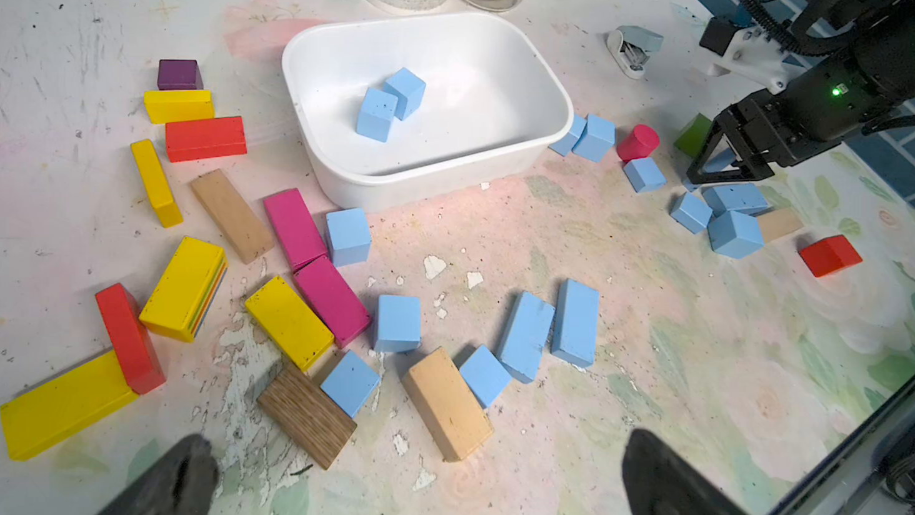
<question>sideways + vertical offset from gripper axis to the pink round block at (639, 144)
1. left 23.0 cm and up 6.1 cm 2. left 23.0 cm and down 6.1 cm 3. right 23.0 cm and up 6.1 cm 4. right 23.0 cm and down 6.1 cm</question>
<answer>4</answer>
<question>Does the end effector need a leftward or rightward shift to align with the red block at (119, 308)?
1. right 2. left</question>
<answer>2</answer>
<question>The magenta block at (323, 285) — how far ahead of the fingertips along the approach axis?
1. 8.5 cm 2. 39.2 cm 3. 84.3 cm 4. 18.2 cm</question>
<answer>4</answer>
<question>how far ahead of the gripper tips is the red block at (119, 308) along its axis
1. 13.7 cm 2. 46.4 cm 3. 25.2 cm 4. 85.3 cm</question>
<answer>1</answer>
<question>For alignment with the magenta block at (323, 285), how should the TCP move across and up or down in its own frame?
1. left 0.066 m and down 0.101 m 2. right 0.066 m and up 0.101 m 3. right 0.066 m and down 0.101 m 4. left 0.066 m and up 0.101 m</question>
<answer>1</answer>
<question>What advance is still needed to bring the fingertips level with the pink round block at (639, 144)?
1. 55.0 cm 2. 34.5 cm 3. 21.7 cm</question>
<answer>2</answer>
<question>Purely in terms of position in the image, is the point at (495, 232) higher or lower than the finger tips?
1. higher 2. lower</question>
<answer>1</answer>
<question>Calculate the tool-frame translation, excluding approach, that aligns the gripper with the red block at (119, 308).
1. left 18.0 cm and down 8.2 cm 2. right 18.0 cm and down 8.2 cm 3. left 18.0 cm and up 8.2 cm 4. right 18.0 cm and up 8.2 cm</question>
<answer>1</answer>
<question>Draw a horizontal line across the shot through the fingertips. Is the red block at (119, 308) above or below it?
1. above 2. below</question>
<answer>1</answer>
